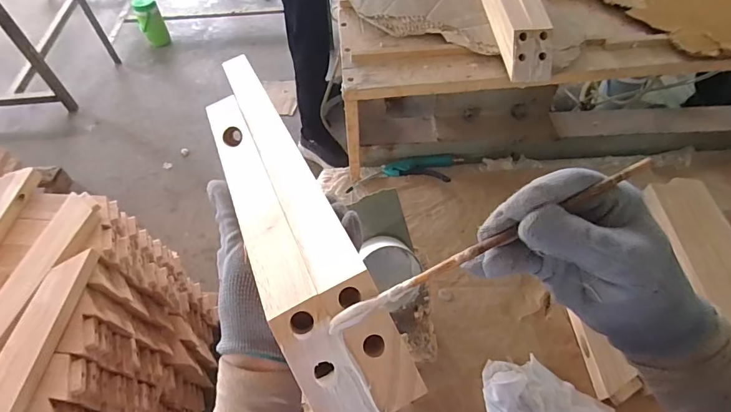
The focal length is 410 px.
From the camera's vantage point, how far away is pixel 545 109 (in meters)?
0.859

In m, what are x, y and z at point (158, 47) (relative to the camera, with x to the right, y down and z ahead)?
(-1.259, -0.964, 2.501)

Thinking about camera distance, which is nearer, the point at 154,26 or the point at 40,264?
the point at 40,264

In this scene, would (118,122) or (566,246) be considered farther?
(118,122)

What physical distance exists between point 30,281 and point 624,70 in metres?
1.039

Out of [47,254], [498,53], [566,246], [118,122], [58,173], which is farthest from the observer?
[118,122]

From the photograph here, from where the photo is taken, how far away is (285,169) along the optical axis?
30.1 centimetres

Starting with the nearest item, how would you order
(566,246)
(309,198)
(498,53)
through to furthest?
1. (566,246)
2. (309,198)
3. (498,53)

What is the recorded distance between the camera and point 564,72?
2.120ft

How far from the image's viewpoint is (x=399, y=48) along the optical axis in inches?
27.02

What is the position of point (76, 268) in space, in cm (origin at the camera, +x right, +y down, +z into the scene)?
(-50.7, 10.9, 72.3)

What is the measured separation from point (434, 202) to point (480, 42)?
301mm

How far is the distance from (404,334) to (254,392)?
0.906ft

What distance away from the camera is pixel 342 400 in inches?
8.31

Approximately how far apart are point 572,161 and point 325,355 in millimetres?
824

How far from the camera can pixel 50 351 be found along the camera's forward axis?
65.5 cm

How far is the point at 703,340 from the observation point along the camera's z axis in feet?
0.743

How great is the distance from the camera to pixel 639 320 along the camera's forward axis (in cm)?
22.5

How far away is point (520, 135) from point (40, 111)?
8.175 ft

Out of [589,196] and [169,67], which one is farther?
[169,67]

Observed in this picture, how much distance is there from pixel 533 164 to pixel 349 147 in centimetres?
39.5

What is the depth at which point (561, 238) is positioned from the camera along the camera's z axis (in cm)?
20.6

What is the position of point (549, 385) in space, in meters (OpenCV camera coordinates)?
(0.269, 0.263, 0.603)
